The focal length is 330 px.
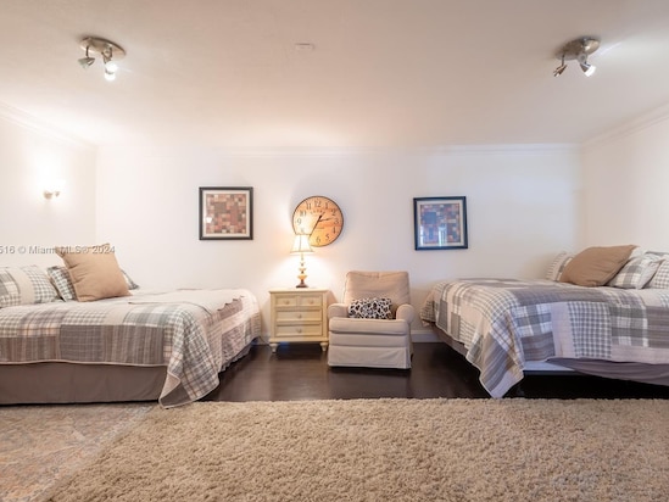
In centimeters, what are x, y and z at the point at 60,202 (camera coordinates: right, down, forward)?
(-279, -49, 347)

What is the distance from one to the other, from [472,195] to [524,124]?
3.08ft

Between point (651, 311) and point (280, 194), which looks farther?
point (280, 194)

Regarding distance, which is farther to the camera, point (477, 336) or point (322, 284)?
point (322, 284)

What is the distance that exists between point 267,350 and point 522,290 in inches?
102

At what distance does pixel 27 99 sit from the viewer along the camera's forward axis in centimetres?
279

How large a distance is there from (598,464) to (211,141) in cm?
415

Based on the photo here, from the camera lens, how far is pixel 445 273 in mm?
3892

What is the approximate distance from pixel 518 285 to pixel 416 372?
113 centimetres

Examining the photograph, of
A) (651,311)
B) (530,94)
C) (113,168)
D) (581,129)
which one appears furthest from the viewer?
(113,168)

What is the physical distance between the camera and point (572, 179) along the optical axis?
3824 mm

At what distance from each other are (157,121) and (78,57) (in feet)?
3.31

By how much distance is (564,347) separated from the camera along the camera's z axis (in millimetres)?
2193

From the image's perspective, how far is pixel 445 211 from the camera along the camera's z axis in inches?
154

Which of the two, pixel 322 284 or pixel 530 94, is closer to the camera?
pixel 530 94

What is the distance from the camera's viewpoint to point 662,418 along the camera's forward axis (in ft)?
5.95

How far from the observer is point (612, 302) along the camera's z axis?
7.20 feet

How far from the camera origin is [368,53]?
2.07 m

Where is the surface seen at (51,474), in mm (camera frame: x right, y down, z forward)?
(-1284, 1019, 1548)

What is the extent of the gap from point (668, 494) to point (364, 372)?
6.07 ft

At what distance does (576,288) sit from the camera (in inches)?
94.5

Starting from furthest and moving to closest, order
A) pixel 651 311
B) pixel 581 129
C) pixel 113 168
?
pixel 113 168 → pixel 581 129 → pixel 651 311

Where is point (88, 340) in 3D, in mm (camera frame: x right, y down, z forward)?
(-1635, 597, 2254)
